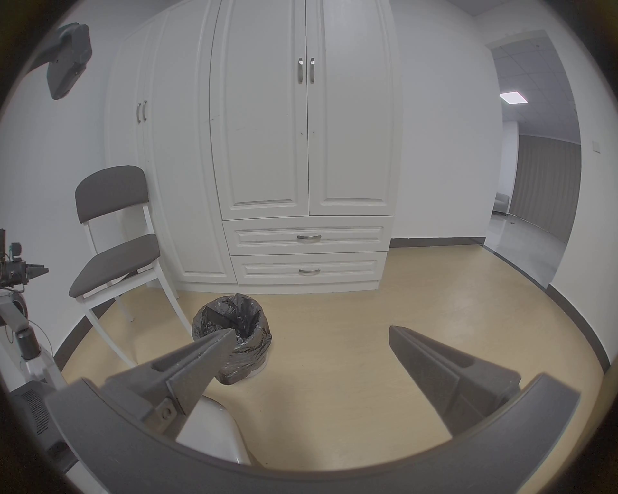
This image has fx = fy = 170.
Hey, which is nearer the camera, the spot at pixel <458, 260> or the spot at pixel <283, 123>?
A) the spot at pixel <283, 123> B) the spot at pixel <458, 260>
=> A
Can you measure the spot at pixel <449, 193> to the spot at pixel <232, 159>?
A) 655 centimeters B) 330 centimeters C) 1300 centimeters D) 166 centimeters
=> D
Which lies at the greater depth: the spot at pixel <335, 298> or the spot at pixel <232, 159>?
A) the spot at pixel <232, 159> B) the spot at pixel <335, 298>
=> B
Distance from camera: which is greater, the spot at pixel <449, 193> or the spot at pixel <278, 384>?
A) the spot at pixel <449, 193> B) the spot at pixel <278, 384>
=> A
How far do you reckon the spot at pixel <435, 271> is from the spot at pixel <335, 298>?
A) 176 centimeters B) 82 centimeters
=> B
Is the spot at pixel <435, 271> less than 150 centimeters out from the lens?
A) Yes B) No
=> A
